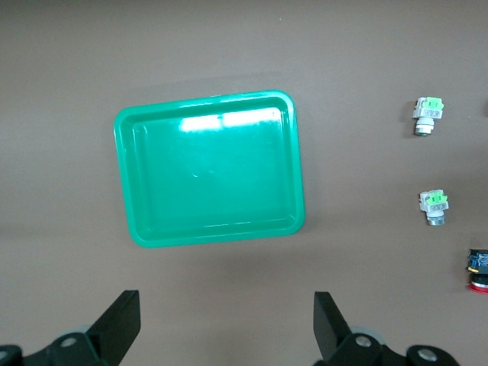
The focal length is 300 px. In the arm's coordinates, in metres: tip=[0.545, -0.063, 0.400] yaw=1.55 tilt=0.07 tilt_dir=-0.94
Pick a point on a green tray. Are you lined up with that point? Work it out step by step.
Green tray: pixel (210, 168)
Going straight down, the gripper lands at: (252, 191)
Offset right in the picture ≈ -0.081 m
Offset up in the picture ≈ 0.045 m
Picture right, in the arm's axes = (cos(yaw), sin(yaw)) = (cos(1.55), sin(1.55)) = (0.021, 1.000)
Picture up, in the arm's axes = (-sin(yaw), cos(yaw)) = (-1.000, 0.021)
Move = offset right × picture right + offset up × picture up = -0.081 × (0.021, 1.000) + 0.045 × (-1.000, 0.021) = (-0.047, -0.080) m
Goal = tip + move = (0.545, -0.063) + (-0.047, -0.080) = (0.498, -0.143) m
Distance to move = √((-0.047)² + (-0.080)²) = 0.093 m
Lined up (within 0.02 m)? 0.093 ≥ 0.02, so no
